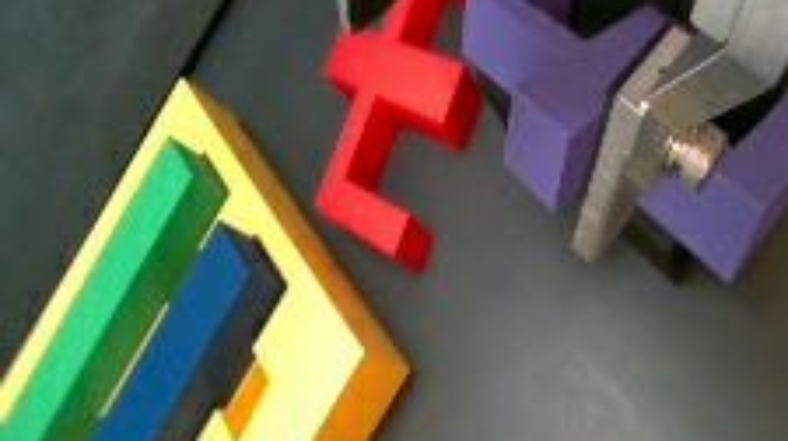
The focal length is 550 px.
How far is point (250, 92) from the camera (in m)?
0.441
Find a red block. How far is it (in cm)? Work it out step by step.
Position in the image: (394, 82)
Edges: (332, 61), (478, 110)
Apparent size = sqrt((478 - 332)**2 + (110 - 61)**2) = 154 px
Real size ~ 10.3 cm
Distance from the camera = focal length * real size / apparent size = 550 * 10.3 / 154 = 36.8 cm
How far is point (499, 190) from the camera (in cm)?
32.5
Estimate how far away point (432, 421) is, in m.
0.308
